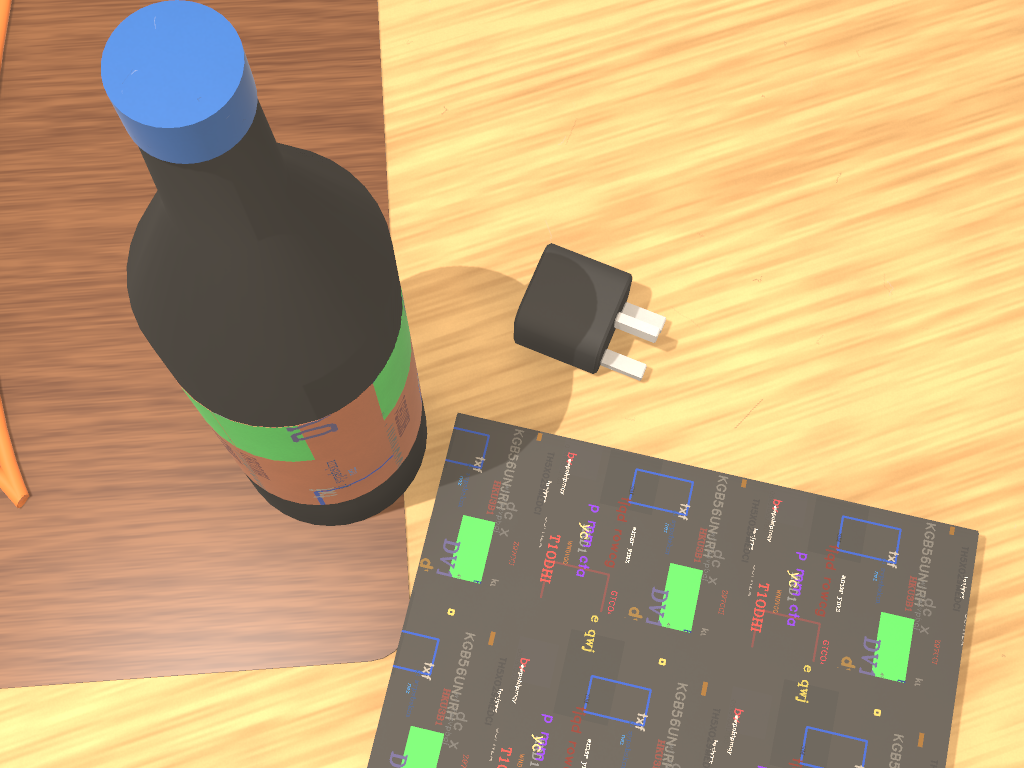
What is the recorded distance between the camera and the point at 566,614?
558mm

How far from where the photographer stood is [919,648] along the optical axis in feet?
1.82

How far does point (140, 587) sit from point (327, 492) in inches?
4.03

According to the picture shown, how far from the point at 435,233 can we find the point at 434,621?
16.7 cm

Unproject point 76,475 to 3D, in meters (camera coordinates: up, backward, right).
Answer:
(-0.037, -0.589, -0.175)

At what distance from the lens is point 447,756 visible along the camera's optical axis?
0.54 meters

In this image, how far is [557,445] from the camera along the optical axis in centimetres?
57.7

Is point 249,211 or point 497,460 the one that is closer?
point 249,211

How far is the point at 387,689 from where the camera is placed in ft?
1.80

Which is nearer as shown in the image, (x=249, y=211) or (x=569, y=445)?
(x=249, y=211)

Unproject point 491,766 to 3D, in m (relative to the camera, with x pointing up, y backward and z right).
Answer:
(-0.142, -0.542, -0.008)

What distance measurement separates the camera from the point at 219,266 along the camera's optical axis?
1.205 ft

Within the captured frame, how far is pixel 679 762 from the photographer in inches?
21.35

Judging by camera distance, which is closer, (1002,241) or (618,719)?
(618,719)

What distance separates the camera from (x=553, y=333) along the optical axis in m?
0.57

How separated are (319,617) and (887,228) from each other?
288mm

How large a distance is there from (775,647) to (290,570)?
191mm

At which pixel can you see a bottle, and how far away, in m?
(264, 277), 0.372 m
